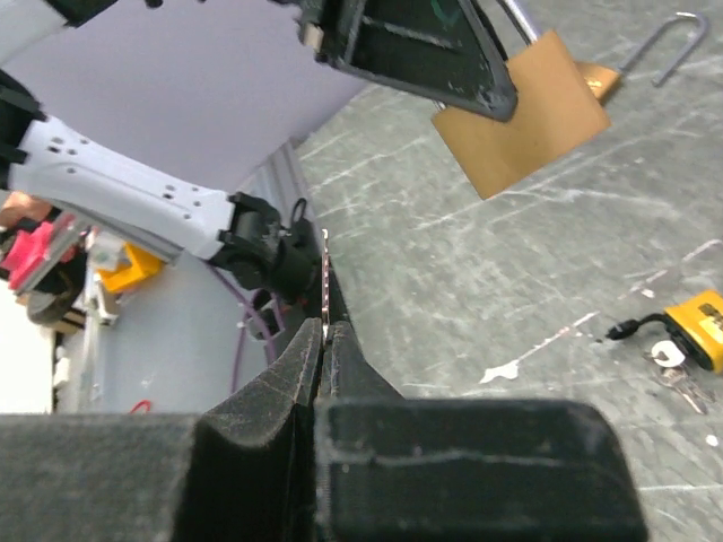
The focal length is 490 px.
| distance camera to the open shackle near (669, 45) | 47 cm |
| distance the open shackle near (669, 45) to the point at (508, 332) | 32 cm |
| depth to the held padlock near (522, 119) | 23 cm |
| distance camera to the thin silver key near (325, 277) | 60 cm |
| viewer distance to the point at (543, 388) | 40 cm |
